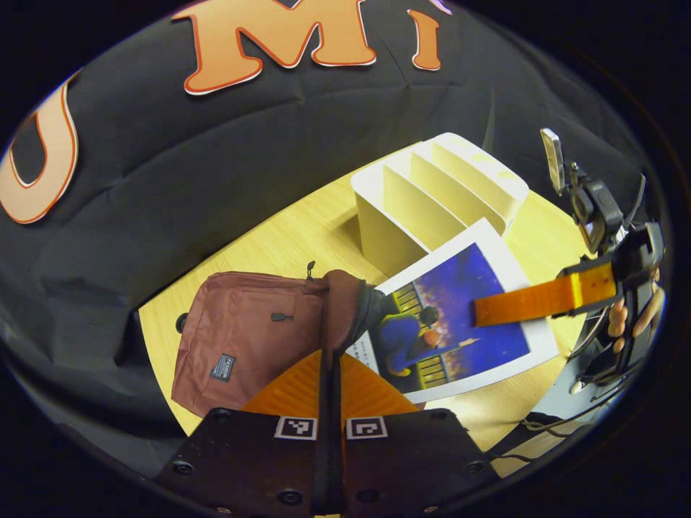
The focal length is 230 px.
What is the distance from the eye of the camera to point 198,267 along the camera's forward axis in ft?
1.598

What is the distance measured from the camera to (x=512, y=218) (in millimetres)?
399

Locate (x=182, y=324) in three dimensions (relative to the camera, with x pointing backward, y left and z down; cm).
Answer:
(-39.4, 35.5, 16.4)

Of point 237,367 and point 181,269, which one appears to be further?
point 181,269

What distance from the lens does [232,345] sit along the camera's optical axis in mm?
290

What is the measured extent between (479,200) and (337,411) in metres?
0.416

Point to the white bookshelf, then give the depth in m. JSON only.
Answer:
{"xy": [438, 193], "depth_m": 0.424}

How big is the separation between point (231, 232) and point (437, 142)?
528 mm

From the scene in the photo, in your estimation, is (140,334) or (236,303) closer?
(236,303)

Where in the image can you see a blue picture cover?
[466,316]

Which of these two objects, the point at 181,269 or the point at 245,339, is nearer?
the point at 245,339

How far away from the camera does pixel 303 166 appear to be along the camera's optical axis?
48.3cm

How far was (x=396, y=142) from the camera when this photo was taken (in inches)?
25.37

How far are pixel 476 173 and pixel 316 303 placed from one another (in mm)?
435

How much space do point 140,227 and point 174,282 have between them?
227 mm

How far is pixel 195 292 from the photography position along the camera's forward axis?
44.6cm

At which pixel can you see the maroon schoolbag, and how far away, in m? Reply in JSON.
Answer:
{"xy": [236, 338], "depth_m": 0.297}

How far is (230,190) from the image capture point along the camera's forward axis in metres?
0.391

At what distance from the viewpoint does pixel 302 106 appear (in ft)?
1.100

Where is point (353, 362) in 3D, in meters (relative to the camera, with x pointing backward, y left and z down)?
(-0.124, -0.006, 0.070)
